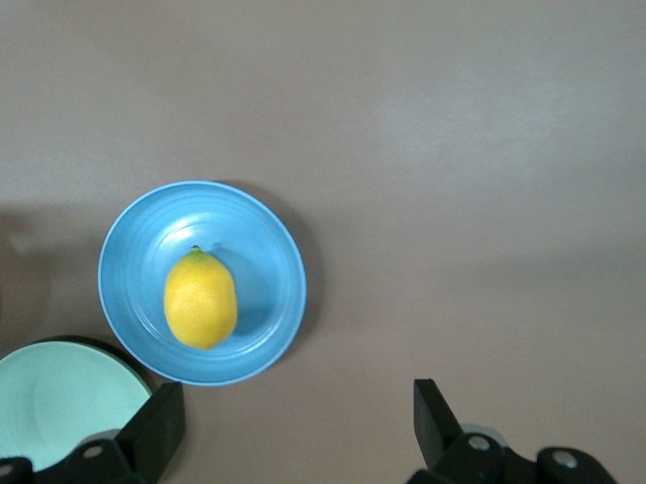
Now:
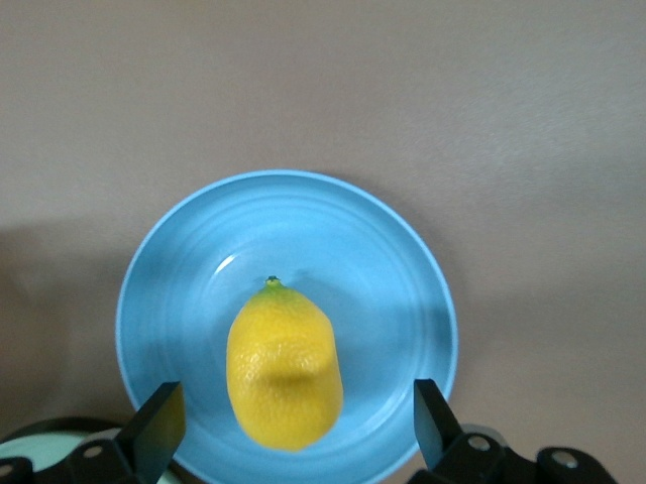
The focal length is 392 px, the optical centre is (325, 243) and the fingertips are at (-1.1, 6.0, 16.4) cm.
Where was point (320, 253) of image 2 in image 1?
[229, 233]
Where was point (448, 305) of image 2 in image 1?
[301, 273]
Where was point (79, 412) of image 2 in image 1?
[67, 332]
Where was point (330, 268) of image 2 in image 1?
[234, 242]
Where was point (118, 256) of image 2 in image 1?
[99, 230]
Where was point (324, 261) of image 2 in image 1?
[231, 238]
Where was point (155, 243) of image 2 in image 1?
[123, 222]
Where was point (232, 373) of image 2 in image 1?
[166, 299]
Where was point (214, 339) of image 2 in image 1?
[161, 283]
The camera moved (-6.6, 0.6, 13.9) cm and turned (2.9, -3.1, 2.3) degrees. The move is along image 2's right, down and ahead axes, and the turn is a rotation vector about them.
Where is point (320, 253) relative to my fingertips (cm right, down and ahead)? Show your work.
Same point in image 1: (229, 233)
Lens distortion: small
Without the rotation = (229, 233) rotated by (-2.9, 3.1, -2.3) degrees = (251, 256)
Parallax in x = 251 - 320 = -69 px
Pixels from centre = 251 - 325 = -74 px
Depth = (focal length · move right - pixels from centre · move ahead) / parallax = (392 · (-6.6) - (-74) · 13.9) / (-69) = (-2587.2 - (-1028.6)) / (-69) = -1558.6 / (-69) = 22.6 cm
Right of the camera = (x - centre x) · depth / focal length = (320 - 325) · 22.6 / 392 = -0.3 cm
Down from the camera = (y - centre y) · depth / focal length = (253 - 243) · 22.6 / 392 = 0.6 cm
Offset = (right, down, depth) - fingertips = (-0.3, 0.6, 22.6) - (-1.1, 6.0, 16.4) = (0.8, -5.4, 6.2) cm
Between the fingers? no
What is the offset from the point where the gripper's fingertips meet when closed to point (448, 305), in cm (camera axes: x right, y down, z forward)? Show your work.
Same point in image 1: (301, 273)
Lens distortion: small
Without the rotation = (301, 273) rotated by (-2.9, 3.1, -2.3) degrees = (324, 293)
Parallax in x = 324 - 448 = -124 px
Pixels from centre = 324 - 325 = -1 px
Depth = (focal length · move right - pixels from centre · move ahead) / parallax = (392 · (-6.6) - (-1) · 13.9) / (-124) = (-2587.2 - (-13.9)) / (-124) = -2573.3 / (-124) = 20.8 cm
Right of the camera = (x - centre x) · depth / focal length = (448 - 325) · 20.8 / 392 = 6.5 cm
Down from the camera = (y - centre y) · depth / focal length = (305 - 243) · 20.8 / 392 = 3.3 cm
Offset = (right, down, depth) - fingertips = (6.5, 3.3, 20.8) - (-1.1, 6.0, 16.4) = (7.6, -2.7, 4.4) cm
Between the fingers? no
